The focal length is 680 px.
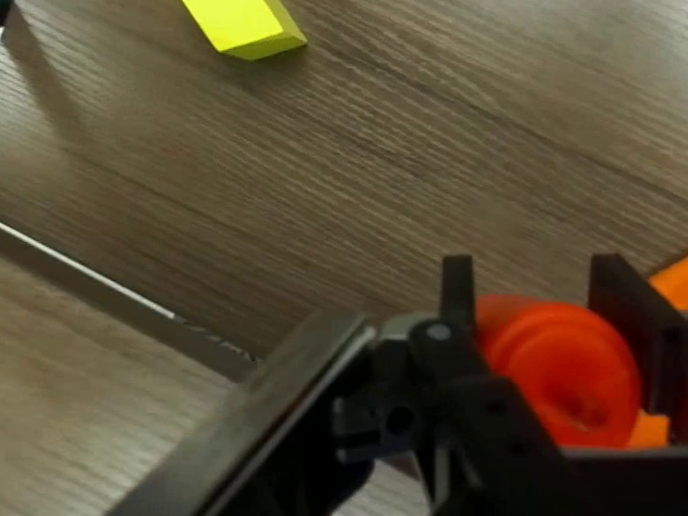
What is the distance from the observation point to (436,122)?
0.314m

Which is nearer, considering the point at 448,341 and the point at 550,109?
the point at 448,341

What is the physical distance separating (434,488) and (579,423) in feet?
0.119

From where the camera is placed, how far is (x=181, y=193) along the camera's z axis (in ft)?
1.138

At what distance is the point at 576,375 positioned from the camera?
13.0 cm

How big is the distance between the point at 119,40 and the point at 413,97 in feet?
0.474

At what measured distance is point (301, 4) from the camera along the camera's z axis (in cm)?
31.7

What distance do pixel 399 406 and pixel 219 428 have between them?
0.104 ft

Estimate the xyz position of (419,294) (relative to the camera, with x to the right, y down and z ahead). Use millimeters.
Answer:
(37, 18, 331)

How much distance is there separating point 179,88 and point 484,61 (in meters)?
0.146

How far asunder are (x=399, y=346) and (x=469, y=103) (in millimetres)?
205

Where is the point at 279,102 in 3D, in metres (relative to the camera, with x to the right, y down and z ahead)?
(-0.030, -0.074, 0.328)

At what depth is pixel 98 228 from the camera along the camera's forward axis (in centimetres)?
35.9

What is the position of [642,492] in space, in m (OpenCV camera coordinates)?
(0.039, 0.031, 0.087)

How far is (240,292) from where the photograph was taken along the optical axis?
35.0cm

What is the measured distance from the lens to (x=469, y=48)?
30.4cm

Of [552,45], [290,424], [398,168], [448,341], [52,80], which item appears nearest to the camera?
[290,424]

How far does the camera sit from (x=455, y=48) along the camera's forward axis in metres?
0.306

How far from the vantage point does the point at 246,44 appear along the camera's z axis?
0.289 m

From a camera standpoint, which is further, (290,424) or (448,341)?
(448,341)

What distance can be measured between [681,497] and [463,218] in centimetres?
24.0

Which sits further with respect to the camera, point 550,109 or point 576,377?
point 550,109

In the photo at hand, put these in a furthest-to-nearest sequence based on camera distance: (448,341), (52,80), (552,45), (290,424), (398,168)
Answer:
1. (52,80)
2. (398,168)
3. (552,45)
4. (448,341)
5. (290,424)
